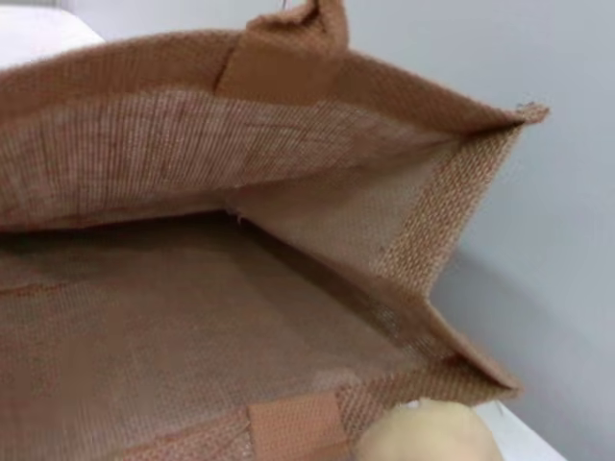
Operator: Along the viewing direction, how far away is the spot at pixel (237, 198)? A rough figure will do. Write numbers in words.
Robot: thirty centimetres
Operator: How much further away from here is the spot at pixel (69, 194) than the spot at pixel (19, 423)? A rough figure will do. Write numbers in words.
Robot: four centimetres
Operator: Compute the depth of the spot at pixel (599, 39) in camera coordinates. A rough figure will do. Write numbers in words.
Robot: twenty-six centimetres
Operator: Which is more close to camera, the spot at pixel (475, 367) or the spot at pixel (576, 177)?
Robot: the spot at pixel (475, 367)
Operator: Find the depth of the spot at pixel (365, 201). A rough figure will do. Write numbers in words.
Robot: twenty-three centimetres
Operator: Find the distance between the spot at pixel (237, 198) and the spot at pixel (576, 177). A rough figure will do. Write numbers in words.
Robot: sixteen centimetres
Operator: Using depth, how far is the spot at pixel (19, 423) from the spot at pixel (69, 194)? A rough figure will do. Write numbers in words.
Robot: nine centimetres
